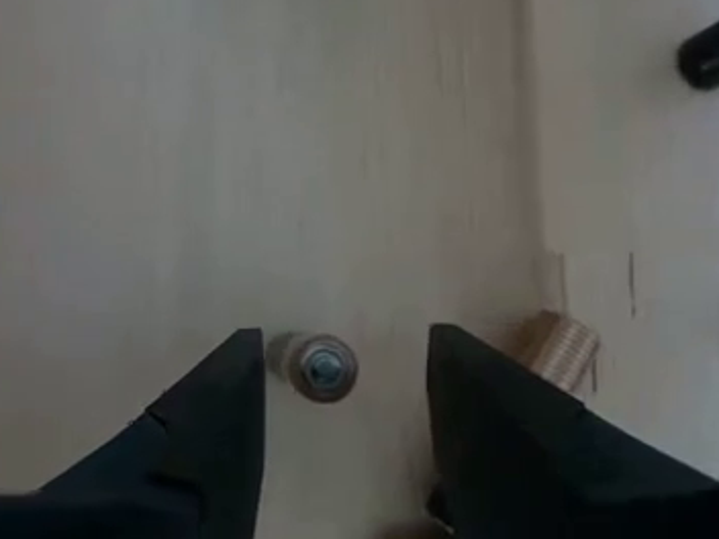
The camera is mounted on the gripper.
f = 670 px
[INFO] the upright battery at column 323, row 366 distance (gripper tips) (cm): 1.2
